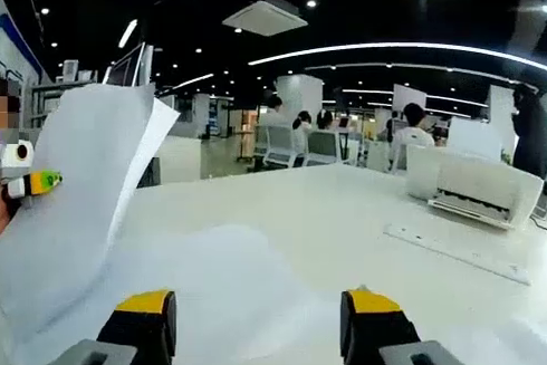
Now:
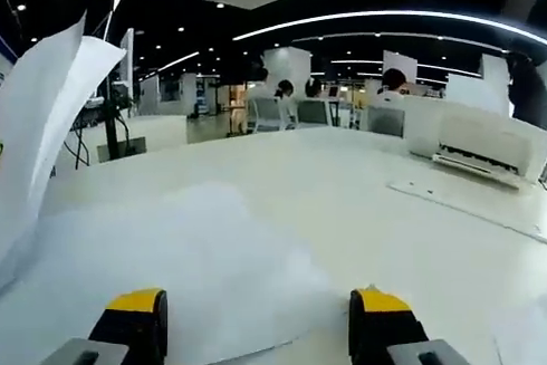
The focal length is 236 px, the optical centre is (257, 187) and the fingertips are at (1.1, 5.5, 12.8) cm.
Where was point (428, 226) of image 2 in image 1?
[411, 268]
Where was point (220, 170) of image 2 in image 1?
[242, 209]
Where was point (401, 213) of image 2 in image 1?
[390, 257]
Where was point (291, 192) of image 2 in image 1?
[303, 235]
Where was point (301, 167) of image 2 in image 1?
[312, 211]
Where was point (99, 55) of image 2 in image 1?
[164, 117]
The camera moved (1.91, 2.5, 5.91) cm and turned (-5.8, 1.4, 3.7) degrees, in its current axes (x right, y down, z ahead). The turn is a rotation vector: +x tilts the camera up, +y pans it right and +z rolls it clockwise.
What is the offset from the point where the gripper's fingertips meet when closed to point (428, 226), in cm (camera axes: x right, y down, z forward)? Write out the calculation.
Match in image 1: (411, 268)
Lens distortion: too large to triangulate
Depth by eye ≈ 18.3 cm
Right of the camera ≈ 16.6 cm
Down from the camera ≈ 3.7 cm
Offset = (right, down, depth) − fingertips = (16.6, 3.7, 18.3) − (1.1, 5.5, 12.8) = (15.5, -1.8, 5.5) cm
If I closed now, would that point be between the fingertips? no
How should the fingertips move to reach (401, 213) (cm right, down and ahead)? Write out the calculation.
Match in image 1: (390, 257)
Lens distortion: too large to triangulate
Depth by eye ≈ 21.1 cm
Right of the camera ≈ 14.9 cm
Down from the camera ≈ 2.7 cm
Offset = (right, down, depth) − fingertips = (14.9, 2.7, 21.1) − (1.1, 5.5, 12.8) = (13.8, -2.8, 8.3) cm
If I closed now, would that point be between the fingertips? no
